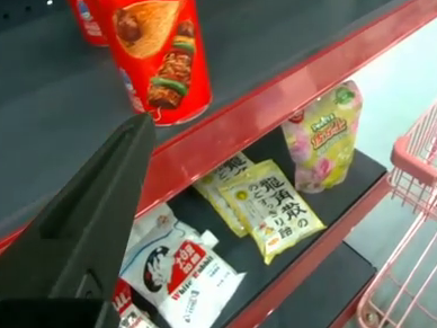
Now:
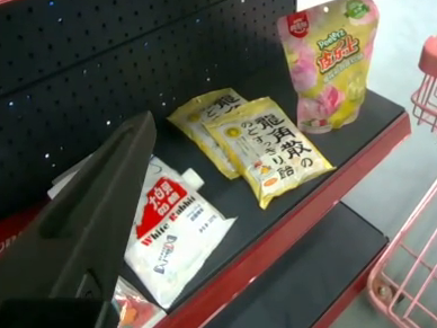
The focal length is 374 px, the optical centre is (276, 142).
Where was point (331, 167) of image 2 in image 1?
[323, 226]
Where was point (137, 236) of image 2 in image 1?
[168, 292]
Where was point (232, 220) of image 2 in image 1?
[243, 274]
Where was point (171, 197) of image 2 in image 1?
[194, 258]
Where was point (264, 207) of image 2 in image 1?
[268, 263]
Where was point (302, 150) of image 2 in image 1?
[299, 211]
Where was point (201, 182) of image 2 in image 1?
[215, 241]
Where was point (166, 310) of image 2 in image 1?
out of view
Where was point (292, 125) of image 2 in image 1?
[290, 187]
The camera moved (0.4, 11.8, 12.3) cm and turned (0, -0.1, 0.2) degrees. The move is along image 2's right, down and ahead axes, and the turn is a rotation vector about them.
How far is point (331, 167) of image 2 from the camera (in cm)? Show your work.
Same point in image 1: (323, 226)
Lens distortion: small
Without the rotation = (323, 226) rotated by (0, 0.1, -0.2) degrees = (324, 226)
Disparity in y = 226 - 167 = 59 px
Pixels from centre = 226 - 142 = 84 px
Depth = (focal length * move down - pixels from centre * move ahead) / disparity = (374 * 11.8 - 84 * 12.3) / 59 = (4413.2 - 1033.2) / 59 = 3380 / 59 = 57.3 cm
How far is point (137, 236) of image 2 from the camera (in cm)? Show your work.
Same point in image 1: (168, 292)
Lens distortion: small
Without the rotation = (168, 292) rotated by (0, 0.1, -0.2) degrees = (169, 292)
Disparity in y = 292 - 236 = 56 px
Pixels from centre = 292 - 142 = 150 px
Depth = (focal length * move down - pixels from centre * move ahead) / disparity = (374 * 11.8 - 150 * 12.3) / 56 = (4413.2 - 1845) / 56 = 2568.2 / 56 = 45.9 cm
